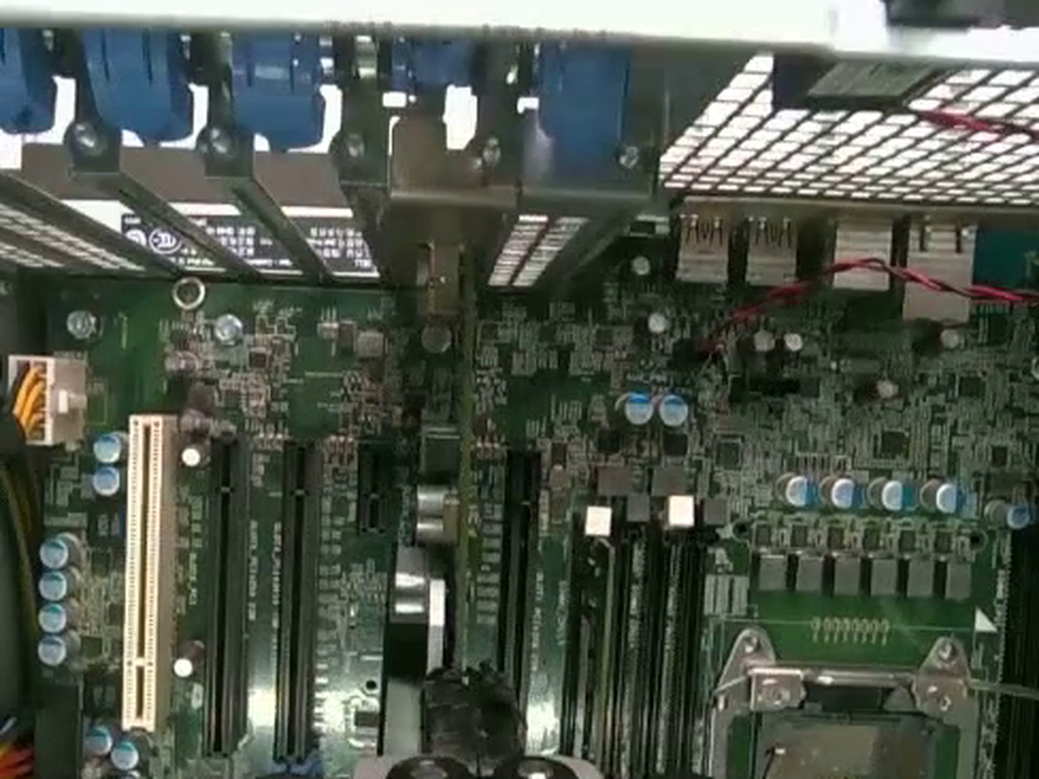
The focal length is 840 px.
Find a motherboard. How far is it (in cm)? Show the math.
Location: (716, 531)
Opposite edges: (51, 536), (1013, 564)
Apparent span = sqrt((1013 - 51)^2 + (564 - 536)^2) = 962 px
Actual span: about 27.1 cm
Distance from the camera = focal length * actual span / apparent span = 840 * 27.1 / 962 = 23.7 cm
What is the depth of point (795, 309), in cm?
23.1
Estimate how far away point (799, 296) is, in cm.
23.0
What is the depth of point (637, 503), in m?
0.217
